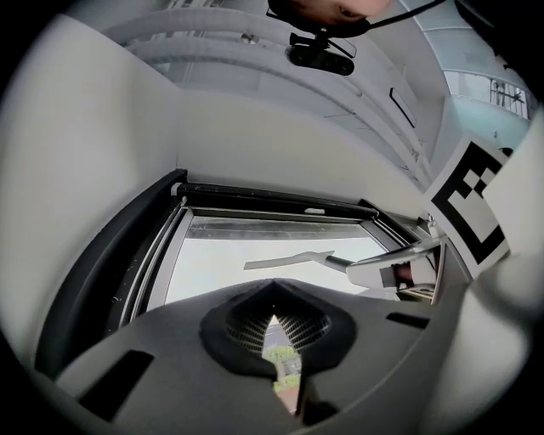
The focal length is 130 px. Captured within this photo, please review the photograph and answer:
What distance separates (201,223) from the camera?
0.35m

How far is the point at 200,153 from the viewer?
34.7 cm

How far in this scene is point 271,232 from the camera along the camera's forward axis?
1.347 ft

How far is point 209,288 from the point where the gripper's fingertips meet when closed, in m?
0.19

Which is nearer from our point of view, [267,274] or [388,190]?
[267,274]

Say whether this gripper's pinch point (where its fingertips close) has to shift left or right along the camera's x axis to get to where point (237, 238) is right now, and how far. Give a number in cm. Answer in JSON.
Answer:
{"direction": "left", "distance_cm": 10.8}

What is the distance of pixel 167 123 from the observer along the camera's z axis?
0.23m

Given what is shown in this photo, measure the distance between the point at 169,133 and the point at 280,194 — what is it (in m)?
0.36

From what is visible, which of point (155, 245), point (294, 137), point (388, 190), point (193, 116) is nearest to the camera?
point (155, 245)

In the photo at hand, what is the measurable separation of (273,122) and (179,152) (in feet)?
1.01

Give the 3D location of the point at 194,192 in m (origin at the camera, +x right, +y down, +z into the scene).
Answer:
(-0.189, -0.060, 0.279)

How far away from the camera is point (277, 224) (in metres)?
0.45

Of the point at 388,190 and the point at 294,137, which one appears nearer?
the point at 294,137

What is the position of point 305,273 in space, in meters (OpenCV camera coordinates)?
(0.083, 0.144, 0.305)

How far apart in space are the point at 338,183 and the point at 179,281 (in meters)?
0.66

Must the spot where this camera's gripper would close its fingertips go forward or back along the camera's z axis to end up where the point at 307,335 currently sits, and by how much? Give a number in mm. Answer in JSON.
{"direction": "back", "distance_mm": 44}

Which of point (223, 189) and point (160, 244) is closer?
point (160, 244)

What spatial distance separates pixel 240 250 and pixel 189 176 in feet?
0.99

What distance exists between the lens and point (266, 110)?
32.6 cm

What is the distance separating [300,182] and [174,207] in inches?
16.92

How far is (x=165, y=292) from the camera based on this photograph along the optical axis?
0.16 metres

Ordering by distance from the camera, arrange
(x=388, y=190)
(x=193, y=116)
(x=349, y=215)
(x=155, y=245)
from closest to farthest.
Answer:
1. (x=155, y=245)
2. (x=193, y=116)
3. (x=349, y=215)
4. (x=388, y=190)

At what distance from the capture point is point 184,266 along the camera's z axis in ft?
0.78

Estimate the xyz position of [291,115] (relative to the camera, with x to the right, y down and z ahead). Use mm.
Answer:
(62, -329, 349)

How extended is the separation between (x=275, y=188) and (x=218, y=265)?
0.34 meters

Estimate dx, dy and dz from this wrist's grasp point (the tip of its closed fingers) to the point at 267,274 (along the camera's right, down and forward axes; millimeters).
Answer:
(-21, 82, 176)

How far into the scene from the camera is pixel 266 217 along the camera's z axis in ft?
1.45
